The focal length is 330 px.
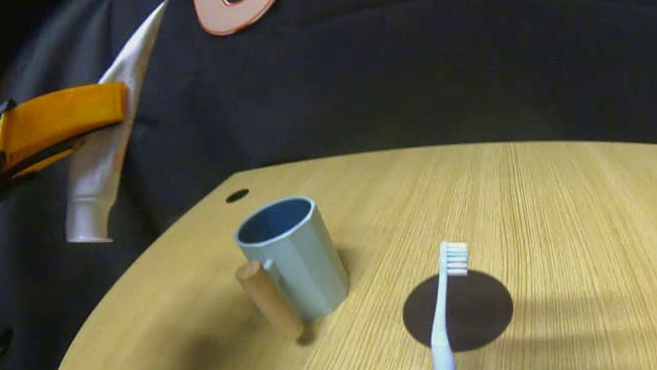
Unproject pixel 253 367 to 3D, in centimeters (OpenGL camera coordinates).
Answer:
(-8.5, -18.2, -25.7)

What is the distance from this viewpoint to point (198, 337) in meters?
0.323

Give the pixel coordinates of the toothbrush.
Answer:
(443, 359)

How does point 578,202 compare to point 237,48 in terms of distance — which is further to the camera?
point 237,48

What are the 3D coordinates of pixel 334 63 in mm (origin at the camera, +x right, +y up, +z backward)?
(-5, 249, -558)

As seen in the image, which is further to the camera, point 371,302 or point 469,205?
point 469,205

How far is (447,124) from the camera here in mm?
537

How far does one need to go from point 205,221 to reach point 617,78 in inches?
30.84

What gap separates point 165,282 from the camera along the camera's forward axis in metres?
0.475

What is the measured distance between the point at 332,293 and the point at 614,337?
0.251 m

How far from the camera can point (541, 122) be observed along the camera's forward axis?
0.445 metres

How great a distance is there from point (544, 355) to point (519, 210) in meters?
0.214

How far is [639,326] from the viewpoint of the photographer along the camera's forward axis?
0.137m

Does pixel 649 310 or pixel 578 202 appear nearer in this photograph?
pixel 649 310

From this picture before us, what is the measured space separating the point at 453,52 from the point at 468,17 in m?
0.071

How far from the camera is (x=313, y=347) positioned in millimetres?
257

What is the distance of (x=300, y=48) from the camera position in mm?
567

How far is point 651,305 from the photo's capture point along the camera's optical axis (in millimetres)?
146
